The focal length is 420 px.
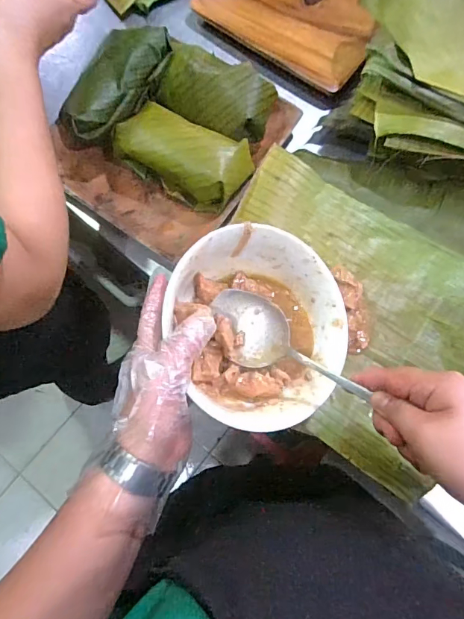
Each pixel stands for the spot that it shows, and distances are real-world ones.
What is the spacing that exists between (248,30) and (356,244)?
370 mm

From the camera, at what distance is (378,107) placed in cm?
47.0

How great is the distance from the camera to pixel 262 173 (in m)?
0.51

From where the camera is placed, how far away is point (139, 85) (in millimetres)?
503

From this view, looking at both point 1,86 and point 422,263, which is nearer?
point 1,86

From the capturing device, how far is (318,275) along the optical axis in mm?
394

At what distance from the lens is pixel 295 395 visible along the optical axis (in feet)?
1.24

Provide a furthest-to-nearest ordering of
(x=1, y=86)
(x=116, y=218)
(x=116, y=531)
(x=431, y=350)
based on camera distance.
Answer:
(x=116, y=218) → (x=431, y=350) → (x=1, y=86) → (x=116, y=531)

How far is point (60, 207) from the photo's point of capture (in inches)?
15.56

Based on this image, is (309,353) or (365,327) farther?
(365,327)

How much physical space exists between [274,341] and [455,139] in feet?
0.99

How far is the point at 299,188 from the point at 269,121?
0.11 m

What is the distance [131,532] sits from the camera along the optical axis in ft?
1.00

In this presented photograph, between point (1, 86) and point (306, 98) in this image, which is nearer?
point (1, 86)

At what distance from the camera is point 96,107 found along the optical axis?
0.49 m

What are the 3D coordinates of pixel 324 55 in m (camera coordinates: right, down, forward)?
(0.131, -0.359, 0.597)

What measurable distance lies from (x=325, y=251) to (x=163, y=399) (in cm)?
29.2

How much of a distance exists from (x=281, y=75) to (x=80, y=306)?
0.52m

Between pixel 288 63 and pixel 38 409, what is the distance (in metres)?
1.23

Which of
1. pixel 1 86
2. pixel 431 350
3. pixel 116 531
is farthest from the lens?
pixel 431 350

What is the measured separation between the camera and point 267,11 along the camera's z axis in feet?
2.05

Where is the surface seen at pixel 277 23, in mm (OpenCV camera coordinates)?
(66, -421, 621)

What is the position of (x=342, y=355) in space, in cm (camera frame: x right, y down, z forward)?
(10.0, 4.2, 38.4)
